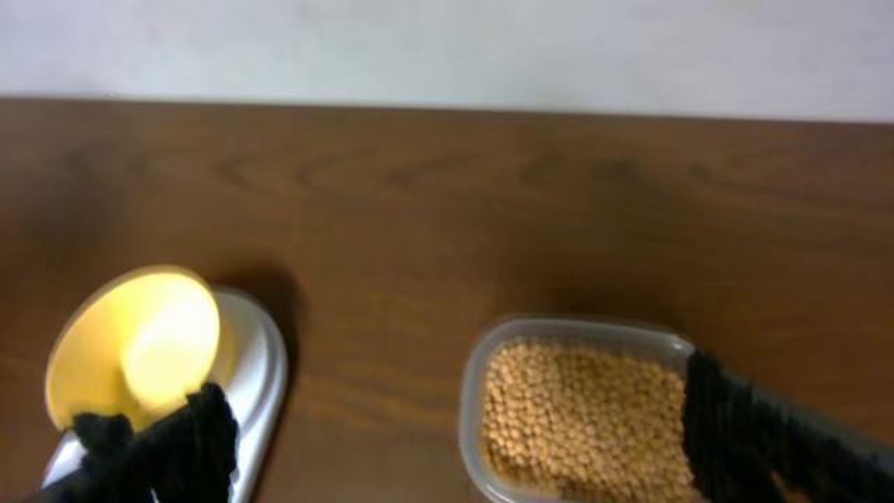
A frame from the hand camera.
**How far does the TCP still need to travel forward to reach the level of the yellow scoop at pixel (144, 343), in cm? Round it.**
21 cm

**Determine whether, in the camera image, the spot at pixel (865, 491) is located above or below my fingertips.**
below

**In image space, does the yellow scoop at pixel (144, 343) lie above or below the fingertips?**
above

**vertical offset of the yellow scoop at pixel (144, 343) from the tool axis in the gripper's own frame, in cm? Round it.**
14 cm down

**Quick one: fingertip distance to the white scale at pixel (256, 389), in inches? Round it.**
11 in

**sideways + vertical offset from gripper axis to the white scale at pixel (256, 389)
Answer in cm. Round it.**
14 cm left, 16 cm down

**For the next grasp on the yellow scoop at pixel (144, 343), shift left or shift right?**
left

